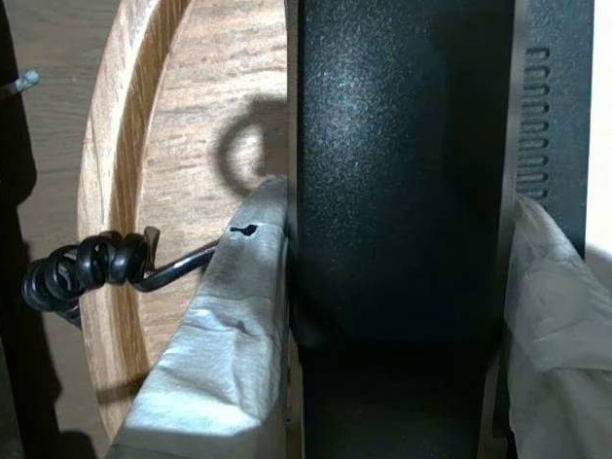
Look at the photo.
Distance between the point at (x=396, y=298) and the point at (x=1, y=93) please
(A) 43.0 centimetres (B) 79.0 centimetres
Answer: (B) 79.0 centimetres
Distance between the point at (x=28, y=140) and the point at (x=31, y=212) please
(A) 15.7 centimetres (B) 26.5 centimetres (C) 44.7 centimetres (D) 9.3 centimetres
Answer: (D) 9.3 centimetres
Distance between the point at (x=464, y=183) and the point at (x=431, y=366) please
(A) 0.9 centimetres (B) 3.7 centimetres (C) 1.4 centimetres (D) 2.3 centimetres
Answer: (B) 3.7 centimetres
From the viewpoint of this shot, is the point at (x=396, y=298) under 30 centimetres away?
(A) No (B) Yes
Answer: (B) Yes
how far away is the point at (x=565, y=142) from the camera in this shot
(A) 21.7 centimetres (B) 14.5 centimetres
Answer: (B) 14.5 centimetres
